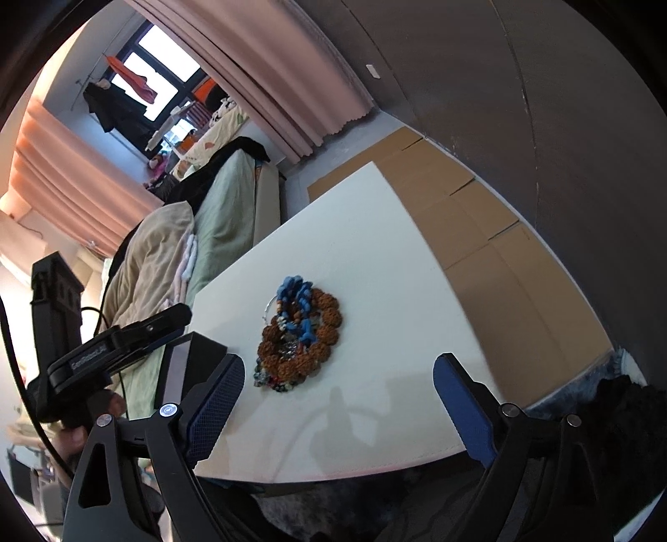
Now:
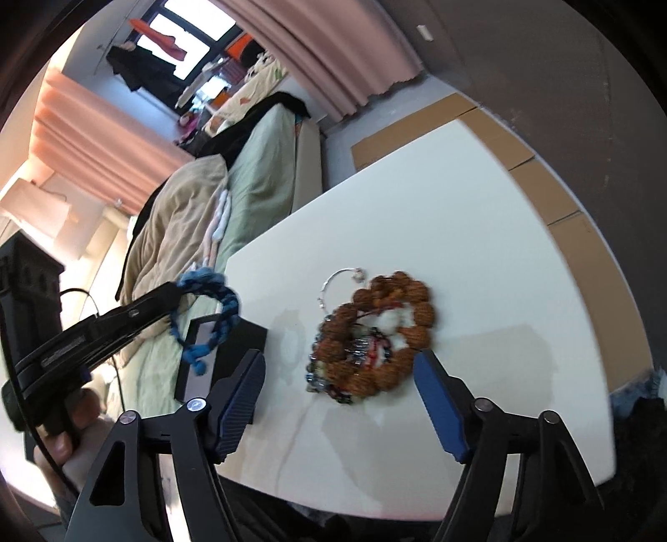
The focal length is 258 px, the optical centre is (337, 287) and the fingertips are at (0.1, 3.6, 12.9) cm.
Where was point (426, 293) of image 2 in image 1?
[333, 302]
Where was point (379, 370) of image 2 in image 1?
[298, 359]
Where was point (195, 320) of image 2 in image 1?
[169, 343]
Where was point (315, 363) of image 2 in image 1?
[260, 364]
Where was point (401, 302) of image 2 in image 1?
[316, 309]
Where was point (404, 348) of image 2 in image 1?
[316, 342]
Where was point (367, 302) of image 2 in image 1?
[292, 312]
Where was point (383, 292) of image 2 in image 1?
[302, 304]
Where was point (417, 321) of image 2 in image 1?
[325, 321]
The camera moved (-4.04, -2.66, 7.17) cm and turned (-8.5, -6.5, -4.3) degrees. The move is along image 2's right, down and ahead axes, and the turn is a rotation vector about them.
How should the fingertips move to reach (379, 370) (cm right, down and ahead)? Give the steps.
In image 1: (298, 359)
Lens distortion: too large to triangulate
Depth ≈ 16.5 cm
Right of the camera ≈ 2.8 cm
Down from the camera ≈ 5.6 cm
Offset = (right, down, depth) − fingertips = (2.8, 5.6, 16.5) − (0.1, 3.6, 12.9) = (2.7, 2.0, 3.6) cm
Between the fingers? no
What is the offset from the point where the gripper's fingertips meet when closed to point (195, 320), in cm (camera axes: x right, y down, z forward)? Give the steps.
In image 1: (169, 343)
Lens distortion: too large to triangulate
Depth ≈ 30.8 cm
Right of the camera ≈ -19.2 cm
Down from the camera ≈ 4.5 cm
Offset = (right, down, depth) − fingertips = (-19.2, 4.5, 30.8) − (0.1, 3.6, 12.9) = (-19.3, 0.9, 17.9) cm
Between the fingers? no
